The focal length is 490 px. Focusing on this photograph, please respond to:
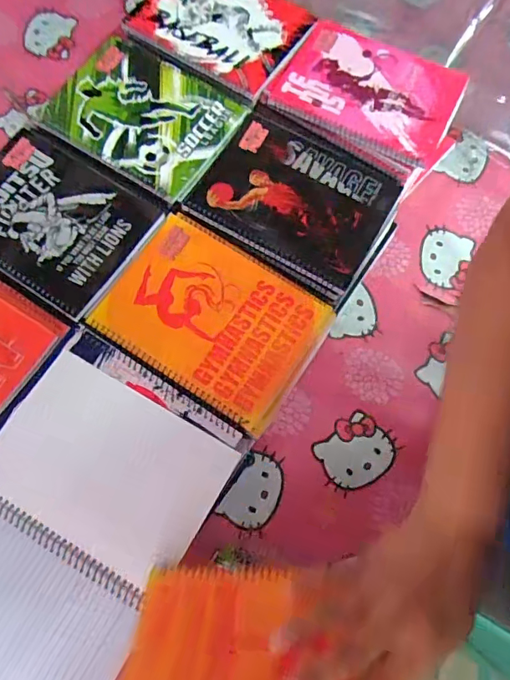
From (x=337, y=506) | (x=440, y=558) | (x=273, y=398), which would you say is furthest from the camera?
(x=337, y=506)

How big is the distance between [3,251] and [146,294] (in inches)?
6.03

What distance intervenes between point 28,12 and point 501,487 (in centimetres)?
82.3

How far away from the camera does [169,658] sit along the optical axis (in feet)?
1.18

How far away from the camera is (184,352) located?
1.575ft

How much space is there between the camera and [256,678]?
0.34 m

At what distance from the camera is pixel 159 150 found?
0.54 metres

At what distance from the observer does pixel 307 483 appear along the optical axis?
0.53 meters

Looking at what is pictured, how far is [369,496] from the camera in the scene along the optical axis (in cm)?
52.3

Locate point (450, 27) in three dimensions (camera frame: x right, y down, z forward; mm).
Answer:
(356, -572, 890)

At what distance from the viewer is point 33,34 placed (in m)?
0.68

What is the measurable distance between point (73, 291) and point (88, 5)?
1.550ft

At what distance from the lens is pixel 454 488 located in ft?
1.17

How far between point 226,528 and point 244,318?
22.2 centimetres

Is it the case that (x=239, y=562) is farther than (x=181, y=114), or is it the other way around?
(x=181, y=114)

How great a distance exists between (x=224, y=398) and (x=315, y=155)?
0.964 ft

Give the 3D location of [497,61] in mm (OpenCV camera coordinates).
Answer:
(356, -408, 714)

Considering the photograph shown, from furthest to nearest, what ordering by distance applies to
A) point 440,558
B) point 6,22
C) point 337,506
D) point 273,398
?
point 6,22 → point 337,506 → point 273,398 → point 440,558

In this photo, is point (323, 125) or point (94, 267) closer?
point (94, 267)

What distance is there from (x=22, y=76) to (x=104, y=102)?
19.3 centimetres

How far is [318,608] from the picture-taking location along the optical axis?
34.6 centimetres

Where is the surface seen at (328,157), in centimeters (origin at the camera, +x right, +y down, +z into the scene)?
(8.2, -20.6, 54.9)

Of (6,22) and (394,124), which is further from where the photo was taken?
(6,22)
